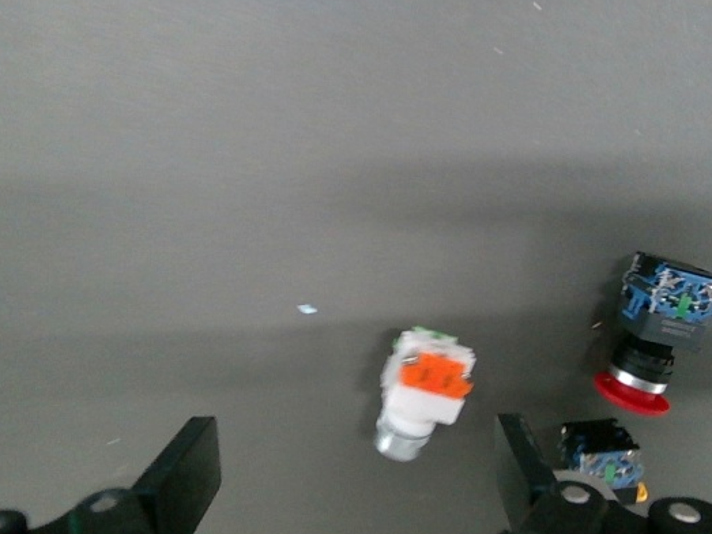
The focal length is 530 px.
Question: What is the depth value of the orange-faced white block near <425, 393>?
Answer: Maybe 25.7 cm.

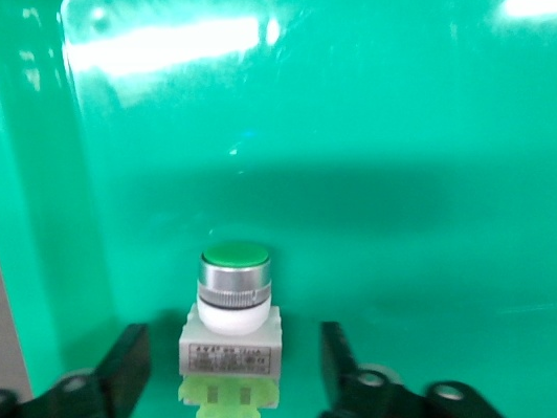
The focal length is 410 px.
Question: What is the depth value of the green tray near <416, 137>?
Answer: Maybe 15.7 cm.

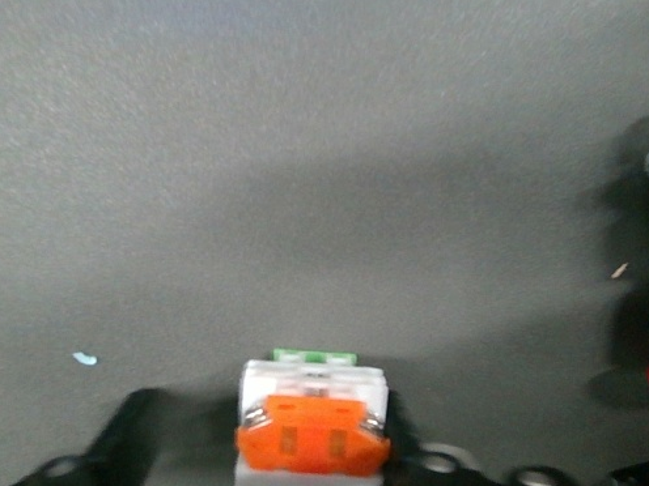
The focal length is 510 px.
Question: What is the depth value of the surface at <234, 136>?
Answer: Maybe 13.5 cm.

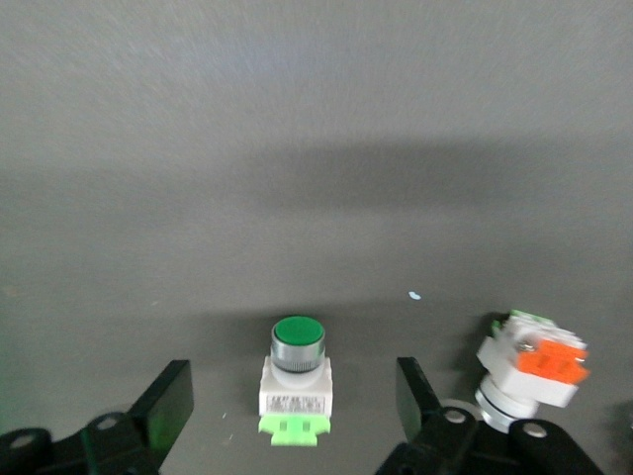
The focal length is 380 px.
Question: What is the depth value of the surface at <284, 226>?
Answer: Maybe 18.7 cm.

